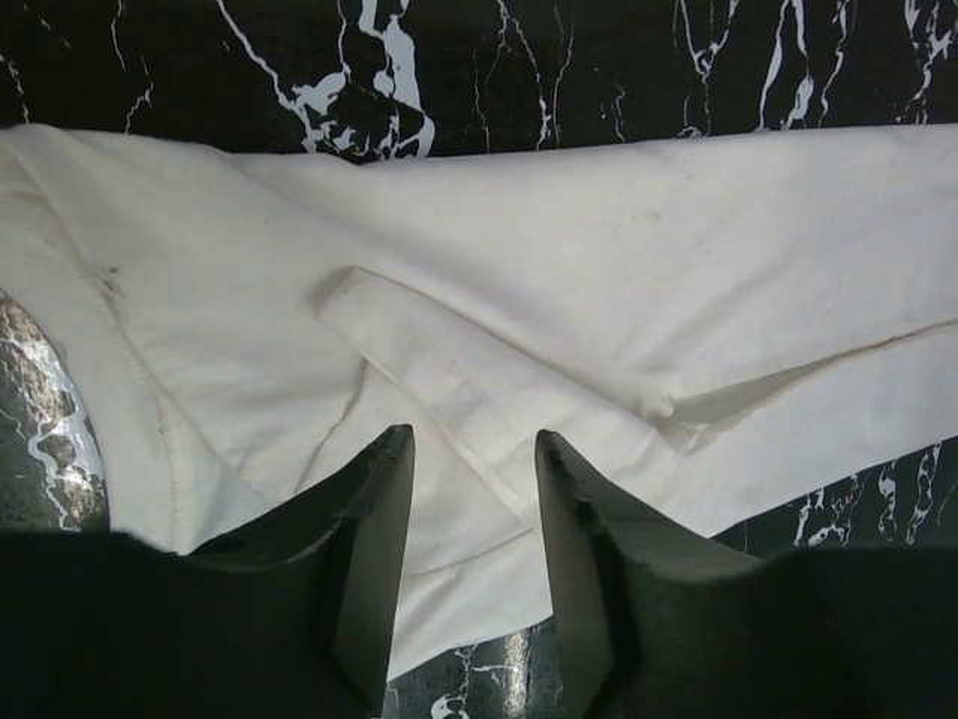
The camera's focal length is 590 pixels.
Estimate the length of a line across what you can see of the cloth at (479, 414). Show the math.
Physical span ≈ 22.6 cm
Endpoints: (479, 158), (479, 640)
Span in pixels = 640 − 158 = 482 px
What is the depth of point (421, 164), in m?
0.227
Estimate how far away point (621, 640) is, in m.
0.059
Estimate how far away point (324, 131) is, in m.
0.211
